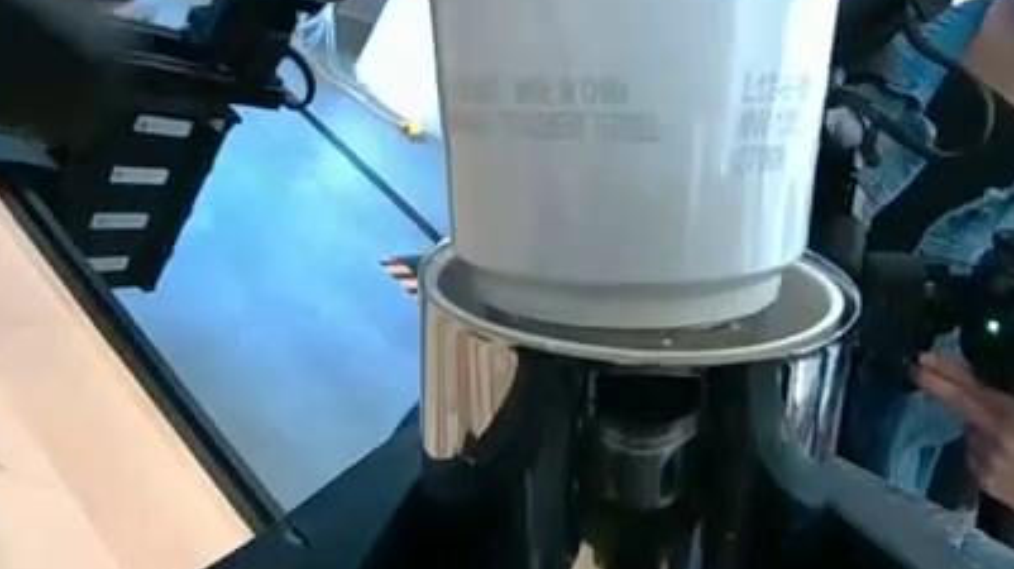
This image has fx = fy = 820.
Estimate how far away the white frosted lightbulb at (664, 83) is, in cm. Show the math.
True size ~ 3.3 cm
Edge pixels: (441, 83), (825, 83)
Size in pixels = 825 - 441 = 384 px
Depth = focal length * true size / size in pixels = 820 * 3.3 / 384 = 7.0 cm
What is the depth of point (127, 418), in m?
0.332
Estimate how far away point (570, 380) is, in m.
0.069
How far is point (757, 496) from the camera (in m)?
0.070
